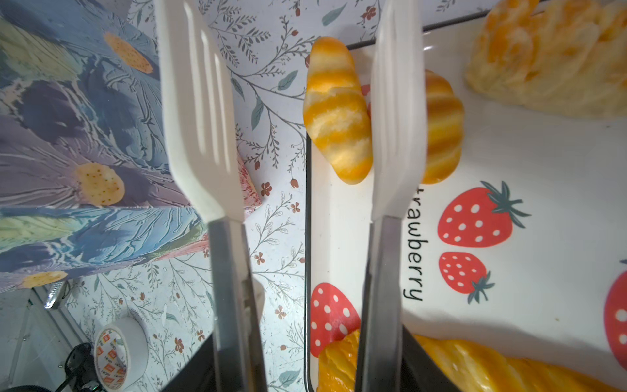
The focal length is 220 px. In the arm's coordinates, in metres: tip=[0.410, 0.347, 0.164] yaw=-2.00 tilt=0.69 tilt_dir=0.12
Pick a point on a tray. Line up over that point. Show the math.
Tray: at (543, 152)
Spot straight below the gripper: (363, 259)
Gap right in the image ≈ 0.143 m
Gap up in the image ≈ 0.086 m
Image right, in the arm's axes = (cos(yaw), sin(yaw)) = (cos(-2.00), sin(-2.00)) = (-0.416, -0.909)
Image up, in the arm's axes = (-sin(yaw), cos(yaw)) = (0.909, -0.416)
Move = gap right × image right + gap up × image up = 0.143 × (-0.416, -0.909) + 0.086 × (0.909, -0.416) = (0.019, -0.166) m
New position = tip + move = (0.410, 0.347) + (0.019, -0.166) = (0.429, 0.181) m
Distance to move = √(0.019² + (-0.166)²) = 0.167 m
Lined up already (within 0.02 m)? 0.167 ≥ 0.02, so no
